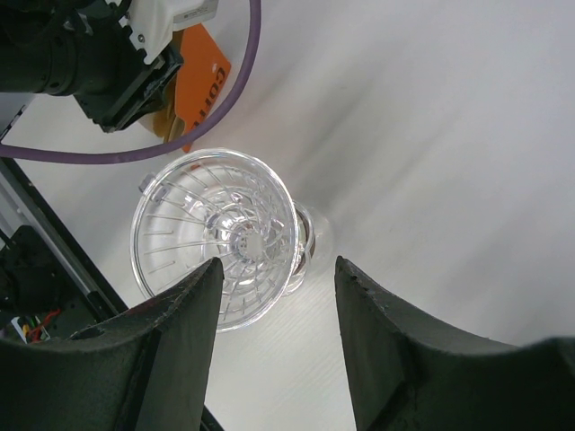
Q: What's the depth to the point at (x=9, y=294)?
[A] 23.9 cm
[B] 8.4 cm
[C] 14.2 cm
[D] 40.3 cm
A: D
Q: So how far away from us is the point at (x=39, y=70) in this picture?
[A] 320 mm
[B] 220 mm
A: B
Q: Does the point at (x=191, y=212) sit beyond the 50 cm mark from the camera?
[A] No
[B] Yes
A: A
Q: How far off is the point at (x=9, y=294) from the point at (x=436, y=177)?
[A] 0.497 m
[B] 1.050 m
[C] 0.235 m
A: A
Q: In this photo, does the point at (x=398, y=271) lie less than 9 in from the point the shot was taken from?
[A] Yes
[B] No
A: B
